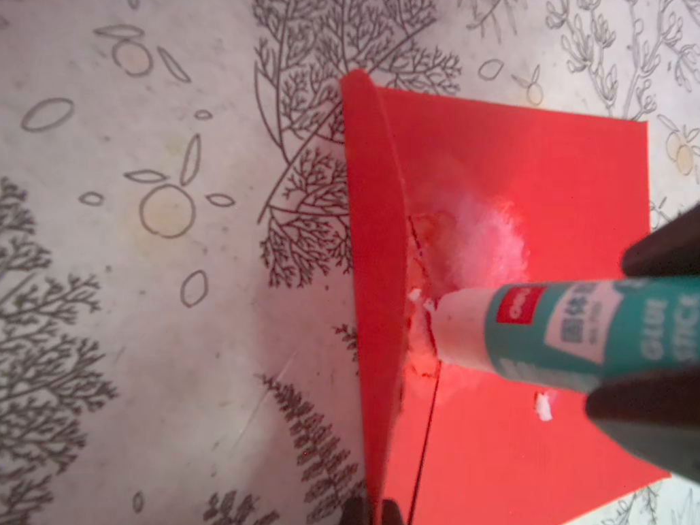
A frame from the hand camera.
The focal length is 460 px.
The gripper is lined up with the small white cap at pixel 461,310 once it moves 1.6 cm to the right and 3.6 cm up.
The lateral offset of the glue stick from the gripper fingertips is 2.7 cm to the right.
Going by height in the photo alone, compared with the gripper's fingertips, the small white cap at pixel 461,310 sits higher.
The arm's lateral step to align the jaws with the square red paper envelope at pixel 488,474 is 2.6 cm to the right.
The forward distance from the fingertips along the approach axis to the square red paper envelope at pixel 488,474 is 1.5 cm.
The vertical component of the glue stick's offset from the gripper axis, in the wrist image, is 4.6 cm up.
